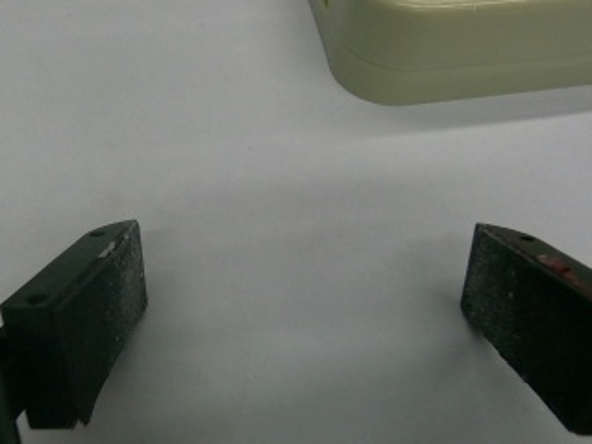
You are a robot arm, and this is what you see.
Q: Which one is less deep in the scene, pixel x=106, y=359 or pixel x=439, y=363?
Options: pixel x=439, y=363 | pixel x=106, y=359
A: pixel x=106, y=359
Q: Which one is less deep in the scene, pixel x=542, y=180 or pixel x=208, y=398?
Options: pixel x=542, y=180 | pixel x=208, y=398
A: pixel x=208, y=398
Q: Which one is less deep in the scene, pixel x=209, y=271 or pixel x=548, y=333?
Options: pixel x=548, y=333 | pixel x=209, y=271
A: pixel x=548, y=333
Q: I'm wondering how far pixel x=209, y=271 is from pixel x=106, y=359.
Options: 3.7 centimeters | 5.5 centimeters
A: 3.7 centimeters
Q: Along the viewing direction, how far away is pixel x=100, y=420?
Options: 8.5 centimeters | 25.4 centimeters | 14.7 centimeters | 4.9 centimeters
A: 8.5 centimeters
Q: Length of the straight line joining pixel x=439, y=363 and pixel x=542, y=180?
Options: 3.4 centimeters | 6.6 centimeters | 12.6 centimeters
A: 6.6 centimeters
